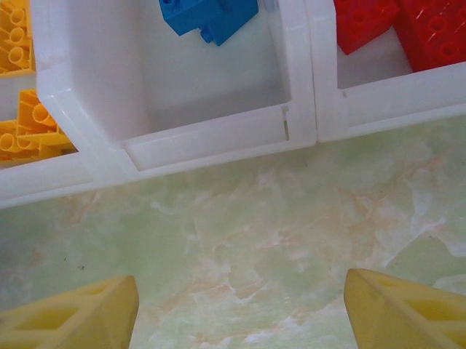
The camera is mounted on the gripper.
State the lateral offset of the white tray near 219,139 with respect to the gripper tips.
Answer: Left 10 millimetres.
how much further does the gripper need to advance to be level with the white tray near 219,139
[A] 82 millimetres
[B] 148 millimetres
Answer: [A]
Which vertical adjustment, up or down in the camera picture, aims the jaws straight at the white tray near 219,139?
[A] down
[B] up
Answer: [B]
